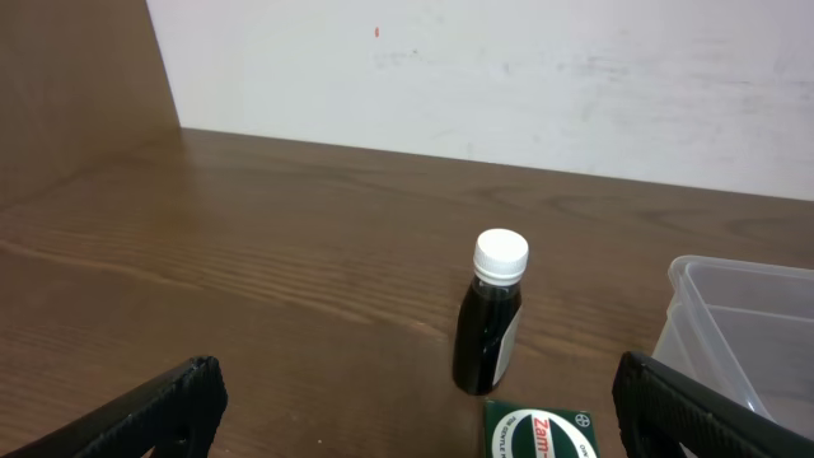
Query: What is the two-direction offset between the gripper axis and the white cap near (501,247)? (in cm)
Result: 5.1 to the right, 3.8 down
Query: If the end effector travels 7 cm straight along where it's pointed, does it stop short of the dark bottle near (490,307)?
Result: yes
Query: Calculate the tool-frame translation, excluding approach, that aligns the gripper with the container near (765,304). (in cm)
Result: 21.7 to the right, 7.9 down
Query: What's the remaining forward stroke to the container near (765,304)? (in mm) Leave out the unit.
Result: 134
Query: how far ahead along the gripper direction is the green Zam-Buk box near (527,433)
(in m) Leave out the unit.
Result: 0.083
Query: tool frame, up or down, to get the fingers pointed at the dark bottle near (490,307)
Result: down
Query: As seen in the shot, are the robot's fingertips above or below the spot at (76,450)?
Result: above
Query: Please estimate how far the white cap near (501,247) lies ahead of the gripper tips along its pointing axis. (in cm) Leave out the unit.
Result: 13.2
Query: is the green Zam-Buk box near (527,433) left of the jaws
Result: no
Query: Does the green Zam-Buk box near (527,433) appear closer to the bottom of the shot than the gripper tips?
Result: yes
